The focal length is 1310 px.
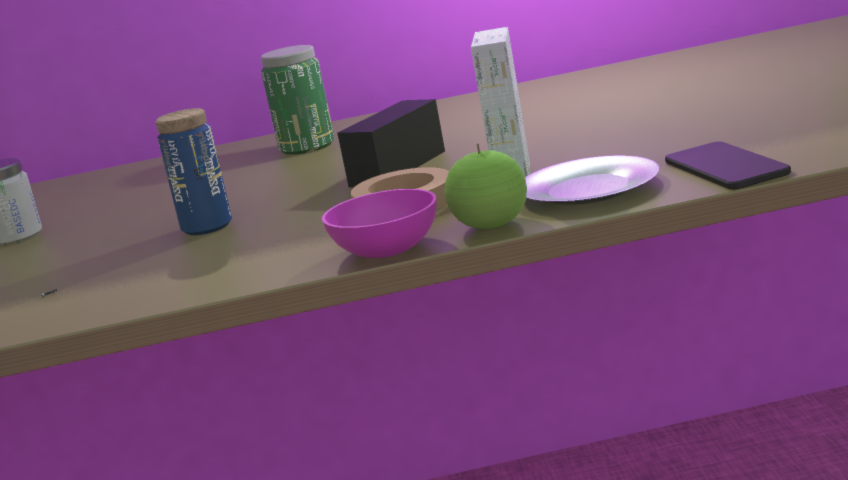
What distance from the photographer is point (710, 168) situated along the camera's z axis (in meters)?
1.368

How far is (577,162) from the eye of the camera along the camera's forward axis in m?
1.463

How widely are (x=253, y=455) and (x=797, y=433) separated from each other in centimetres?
88.3

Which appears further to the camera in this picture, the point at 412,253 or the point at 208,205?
the point at 208,205

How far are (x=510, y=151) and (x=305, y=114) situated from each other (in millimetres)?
430

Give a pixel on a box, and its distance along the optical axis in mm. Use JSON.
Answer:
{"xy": [500, 95], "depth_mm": 1426}

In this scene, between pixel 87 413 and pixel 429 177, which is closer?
pixel 429 177

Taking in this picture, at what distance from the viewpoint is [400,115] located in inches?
62.88

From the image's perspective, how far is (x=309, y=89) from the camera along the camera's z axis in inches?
69.98

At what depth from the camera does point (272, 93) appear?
70.15 inches

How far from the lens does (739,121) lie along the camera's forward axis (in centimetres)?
155.2

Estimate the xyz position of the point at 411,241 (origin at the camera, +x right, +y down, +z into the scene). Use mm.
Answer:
(-12, 1, 1294)

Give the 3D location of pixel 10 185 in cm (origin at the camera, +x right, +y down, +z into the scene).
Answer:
(-50.6, -6.7, 160.2)

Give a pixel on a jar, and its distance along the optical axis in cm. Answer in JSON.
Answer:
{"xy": [193, 171], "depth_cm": 148.2}

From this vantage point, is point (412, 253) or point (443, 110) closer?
point (412, 253)

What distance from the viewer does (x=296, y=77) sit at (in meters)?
1.766

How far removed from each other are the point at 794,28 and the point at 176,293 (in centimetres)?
112.1

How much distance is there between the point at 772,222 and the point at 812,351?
246 mm

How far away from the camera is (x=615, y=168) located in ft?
4.698
